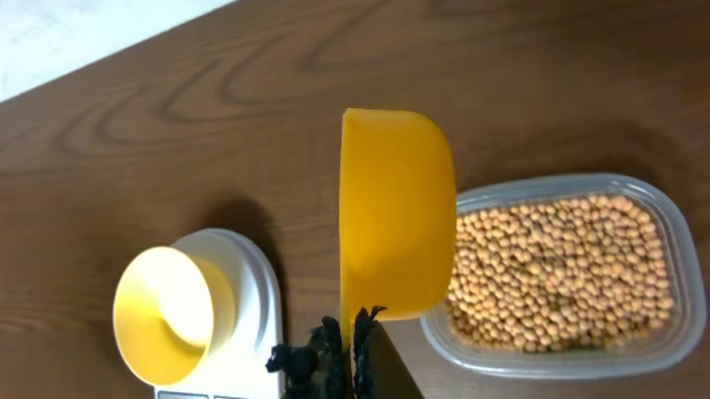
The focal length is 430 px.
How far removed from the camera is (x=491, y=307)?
0.296 meters

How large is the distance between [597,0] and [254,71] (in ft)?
1.061

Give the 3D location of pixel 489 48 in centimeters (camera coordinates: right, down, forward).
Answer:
(11.4, -12.9, 37.5)

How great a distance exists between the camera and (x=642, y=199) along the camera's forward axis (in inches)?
10.31

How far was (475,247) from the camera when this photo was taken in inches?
12.20

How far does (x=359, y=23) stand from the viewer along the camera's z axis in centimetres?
42.5

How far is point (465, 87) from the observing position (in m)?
0.378

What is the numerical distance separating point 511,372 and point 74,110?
619 millimetres

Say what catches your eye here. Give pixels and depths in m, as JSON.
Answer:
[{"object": "scoop", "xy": [397, 212], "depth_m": 0.103}, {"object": "beans", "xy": [559, 272], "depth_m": 0.278}]

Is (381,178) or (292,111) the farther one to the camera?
(292,111)

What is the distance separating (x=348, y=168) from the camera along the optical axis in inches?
4.08

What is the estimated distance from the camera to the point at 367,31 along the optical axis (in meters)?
0.421

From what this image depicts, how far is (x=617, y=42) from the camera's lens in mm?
339

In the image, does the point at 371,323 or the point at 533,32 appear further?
the point at 533,32

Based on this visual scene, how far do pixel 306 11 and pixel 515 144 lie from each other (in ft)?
0.837

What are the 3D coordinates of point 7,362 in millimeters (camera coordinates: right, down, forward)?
(-479, 224, 568)

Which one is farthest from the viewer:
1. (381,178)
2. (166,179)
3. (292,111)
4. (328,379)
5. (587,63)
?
(166,179)

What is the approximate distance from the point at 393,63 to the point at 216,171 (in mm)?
219
